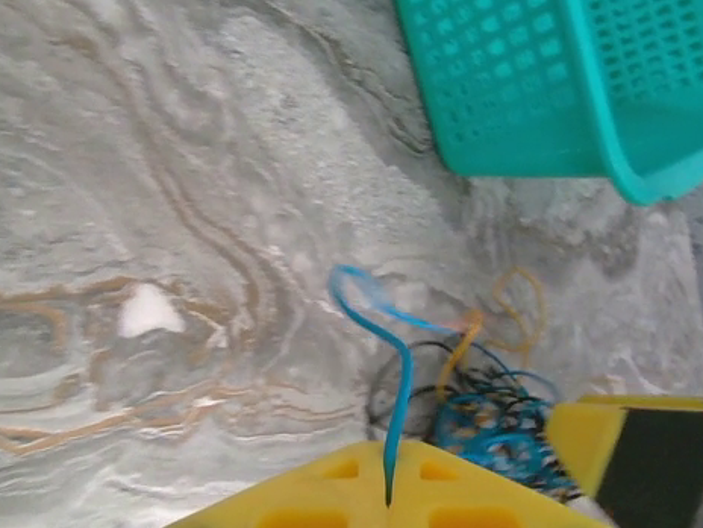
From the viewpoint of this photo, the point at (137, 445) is 19 centimetres away.
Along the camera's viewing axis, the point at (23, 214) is 18 centimetres out.
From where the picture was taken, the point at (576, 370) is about 39 centimetres away.
